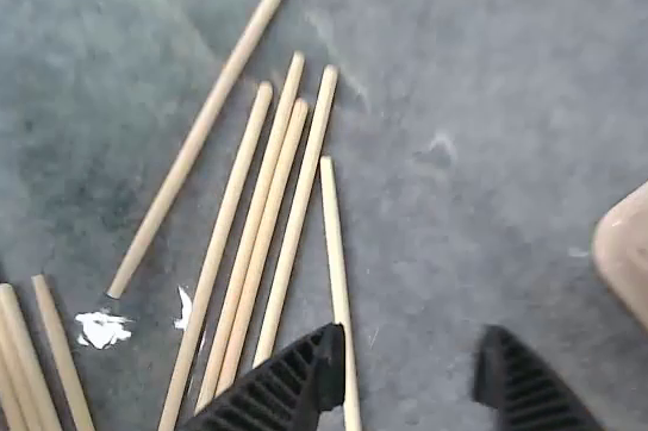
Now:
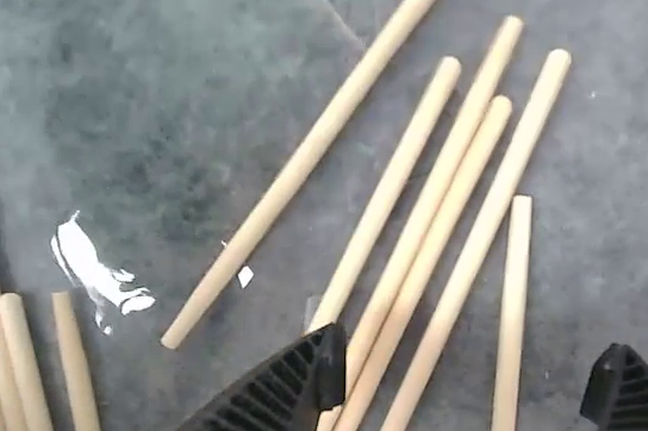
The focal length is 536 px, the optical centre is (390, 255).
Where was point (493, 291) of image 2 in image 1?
[320, 223]
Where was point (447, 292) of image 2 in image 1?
[289, 229]
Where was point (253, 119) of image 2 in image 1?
[148, 143]
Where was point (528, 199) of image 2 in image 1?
[329, 158]
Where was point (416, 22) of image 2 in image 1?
[239, 65]
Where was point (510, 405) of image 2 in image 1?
[344, 295]
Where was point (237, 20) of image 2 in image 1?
[130, 85]
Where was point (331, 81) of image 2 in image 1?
[194, 111]
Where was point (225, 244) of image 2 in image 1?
[142, 226]
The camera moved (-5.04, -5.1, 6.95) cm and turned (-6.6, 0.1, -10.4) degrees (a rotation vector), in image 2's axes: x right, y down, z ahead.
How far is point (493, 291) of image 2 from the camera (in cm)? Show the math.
Same point in image 1: (320, 223)
Lens distortion: small
Without the rotation = (320, 223) rotated by (6.6, -0.1, 10.4) degrees = (331, 148)
Parallax in x = 331 - 493 = -162 px
Pixels from centre = 331 - 390 = -59 px
Depth = (focal length · move right - pixels from centre · move ahead) / parallax = (536 · (-5.04) - (-59) · 6.95) / (-162) = (-2701.44 - (-410.05)) / (-162) = -2291.39 / (-162) = 14.1 cm
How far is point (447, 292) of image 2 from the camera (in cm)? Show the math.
Same point in image 1: (289, 229)
Lens distortion: small
Without the rotation = (289, 229) rotated by (6.6, -0.1, 10.4) degrees = (299, 149)
Parallax in x = 299 - 447 = -148 px
Pixels from centre = 299 - 390 = -91 px
Depth = (focal length · move right - pixels from centre · move ahead) / parallax = (536 · (-5.04) - (-91) · 6.95) / (-148) = (-2701.44 - (-632.45)) / (-148) = -2068.99 / (-148) = 14.0 cm
